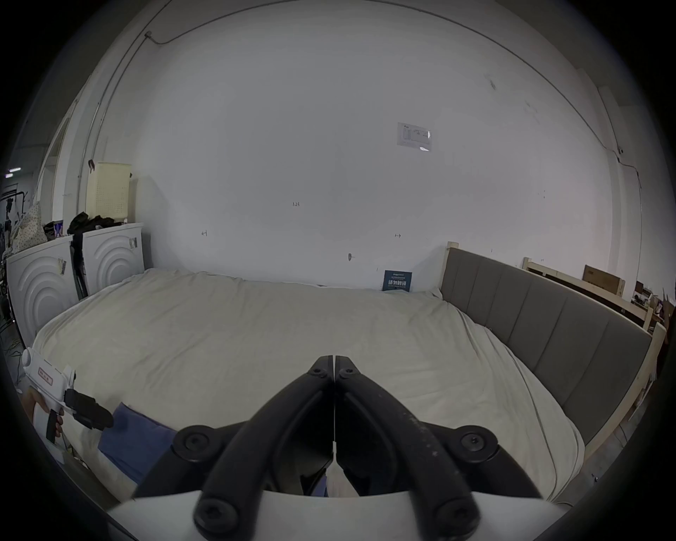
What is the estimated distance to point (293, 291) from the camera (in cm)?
101.1

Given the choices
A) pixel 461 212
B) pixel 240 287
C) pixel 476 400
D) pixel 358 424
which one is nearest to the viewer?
pixel 358 424

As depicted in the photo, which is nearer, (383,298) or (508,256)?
(383,298)

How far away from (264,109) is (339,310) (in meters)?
1.294

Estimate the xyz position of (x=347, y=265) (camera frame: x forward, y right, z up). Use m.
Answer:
(1.191, 0.058, 0.032)

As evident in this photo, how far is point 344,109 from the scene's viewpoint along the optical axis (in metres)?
0.955

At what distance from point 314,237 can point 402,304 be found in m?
0.619

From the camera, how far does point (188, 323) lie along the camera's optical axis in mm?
570

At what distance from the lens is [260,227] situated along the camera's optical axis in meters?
1.137

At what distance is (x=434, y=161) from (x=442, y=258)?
24.45 inches

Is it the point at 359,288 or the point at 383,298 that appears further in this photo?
the point at 359,288

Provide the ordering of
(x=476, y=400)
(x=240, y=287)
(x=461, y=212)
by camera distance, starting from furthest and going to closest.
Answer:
(x=461, y=212)
(x=240, y=287)
(x=476, y=400)

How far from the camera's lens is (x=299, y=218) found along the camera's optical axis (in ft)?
3.693

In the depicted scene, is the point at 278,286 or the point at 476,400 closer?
the point at 476,400

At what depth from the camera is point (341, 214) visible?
112.1cm

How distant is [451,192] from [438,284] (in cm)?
60.0

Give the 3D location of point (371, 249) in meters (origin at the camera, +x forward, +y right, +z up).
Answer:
(1.168, 0.197, 0.129)

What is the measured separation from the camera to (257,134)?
3.255 feet

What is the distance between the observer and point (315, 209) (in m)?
1.113

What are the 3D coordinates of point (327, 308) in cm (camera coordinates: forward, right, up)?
(86.1, -4.7, -16.1)

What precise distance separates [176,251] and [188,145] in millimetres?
789

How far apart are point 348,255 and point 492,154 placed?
1305 millimetres

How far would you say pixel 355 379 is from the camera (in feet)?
0.268
